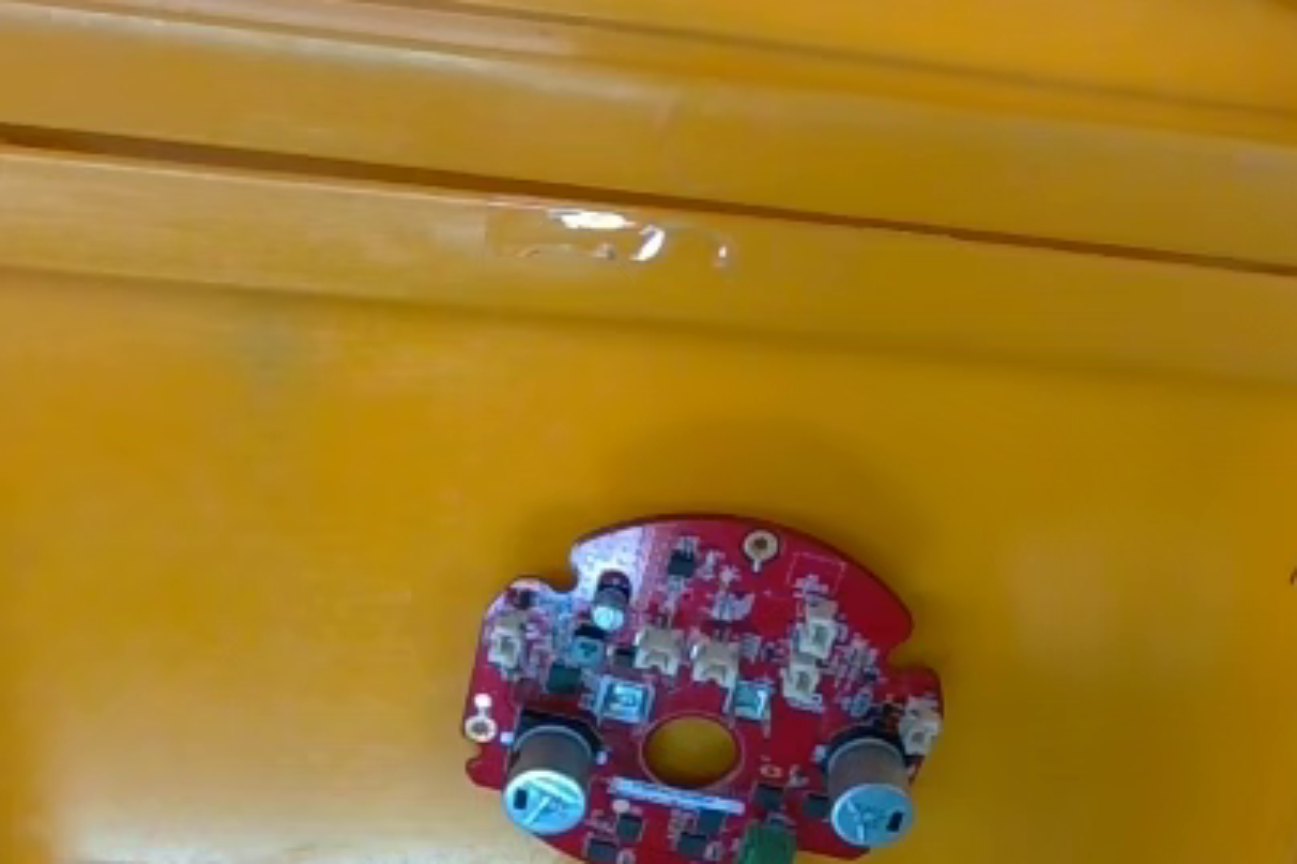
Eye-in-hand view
1. If you stood opposite the camera facing the lens, which side is the silver cylinder @ (868, 794) on, right or left?
left
2. Is the silver cylinder @ (868, 794) closer to the image's right edge than to its left edge?
yes
